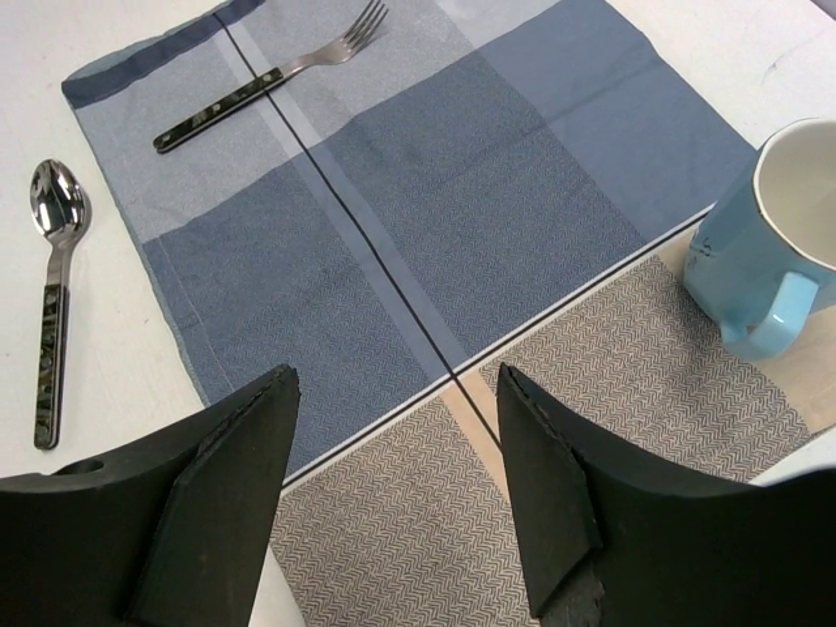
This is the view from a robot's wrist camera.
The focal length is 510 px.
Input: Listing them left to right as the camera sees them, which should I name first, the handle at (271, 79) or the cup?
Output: The handle.
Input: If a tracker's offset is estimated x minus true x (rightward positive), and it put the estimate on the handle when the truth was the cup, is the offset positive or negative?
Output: Negative.
